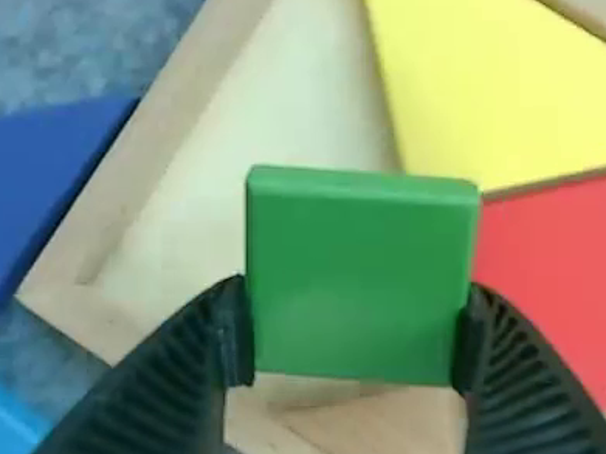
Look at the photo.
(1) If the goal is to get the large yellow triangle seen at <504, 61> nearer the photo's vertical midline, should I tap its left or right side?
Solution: right
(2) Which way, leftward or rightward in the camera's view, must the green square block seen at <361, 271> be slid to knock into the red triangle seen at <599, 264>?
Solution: rightward
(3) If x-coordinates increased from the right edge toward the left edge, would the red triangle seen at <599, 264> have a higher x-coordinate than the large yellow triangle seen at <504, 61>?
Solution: no
